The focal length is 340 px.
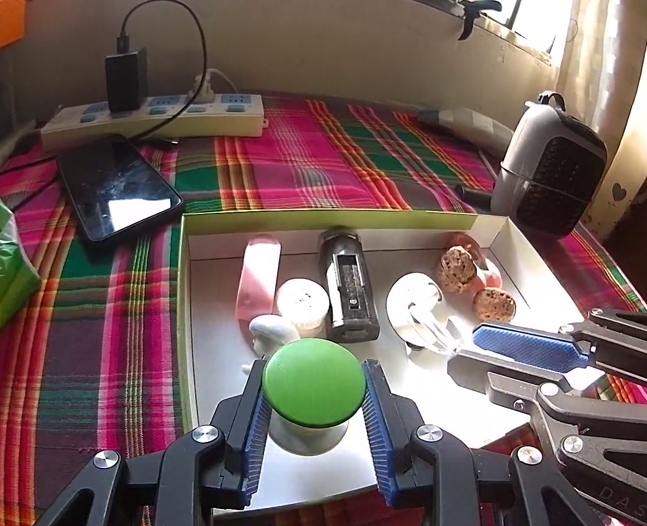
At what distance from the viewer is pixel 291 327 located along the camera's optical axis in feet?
0.488

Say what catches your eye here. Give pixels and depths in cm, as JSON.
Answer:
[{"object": "tray", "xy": [491, 227], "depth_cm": 24.4}, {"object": "green-capped jar", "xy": [313, 384], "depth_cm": 9.9}]

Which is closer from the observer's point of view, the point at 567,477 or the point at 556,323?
the point at 567,477

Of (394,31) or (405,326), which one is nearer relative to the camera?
(405,326)

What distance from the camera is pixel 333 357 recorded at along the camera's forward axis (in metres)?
0.107

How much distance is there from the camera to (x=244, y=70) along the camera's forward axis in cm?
41.4

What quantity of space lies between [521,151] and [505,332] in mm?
196

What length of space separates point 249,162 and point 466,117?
34.4 cm

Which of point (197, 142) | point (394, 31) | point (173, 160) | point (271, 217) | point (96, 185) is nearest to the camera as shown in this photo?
point (271, 217)

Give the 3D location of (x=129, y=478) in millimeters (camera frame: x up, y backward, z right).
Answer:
(-51, -58, -46)

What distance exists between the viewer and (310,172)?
0.288m

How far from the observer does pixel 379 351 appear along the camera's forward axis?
17.3 cm

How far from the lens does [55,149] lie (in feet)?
0.853

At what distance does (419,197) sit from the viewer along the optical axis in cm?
30.0

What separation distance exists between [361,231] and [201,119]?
0.694 ft

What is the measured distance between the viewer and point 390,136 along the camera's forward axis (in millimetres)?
409

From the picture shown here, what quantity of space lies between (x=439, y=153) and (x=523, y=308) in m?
0.257

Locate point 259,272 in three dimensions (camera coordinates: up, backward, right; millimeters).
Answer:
(-5, -165, -31)
